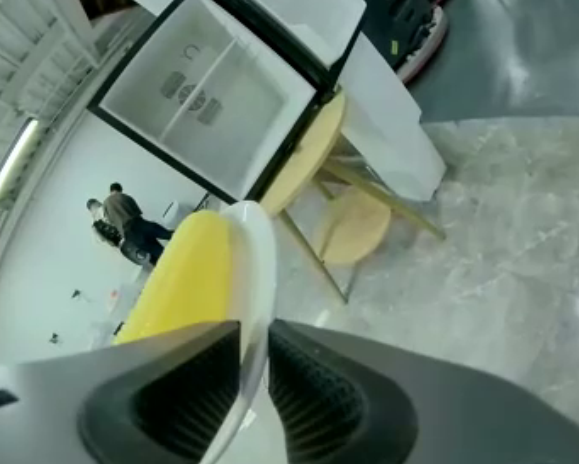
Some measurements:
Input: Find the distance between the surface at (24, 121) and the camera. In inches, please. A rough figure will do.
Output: 81 in
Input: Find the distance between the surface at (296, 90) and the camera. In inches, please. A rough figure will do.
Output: 27 in
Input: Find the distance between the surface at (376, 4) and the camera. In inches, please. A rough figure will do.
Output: 35 in
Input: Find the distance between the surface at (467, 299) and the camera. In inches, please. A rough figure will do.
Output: 32 in
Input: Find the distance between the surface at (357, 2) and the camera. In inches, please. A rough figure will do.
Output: 24 in
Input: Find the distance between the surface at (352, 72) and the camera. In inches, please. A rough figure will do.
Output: 30 in
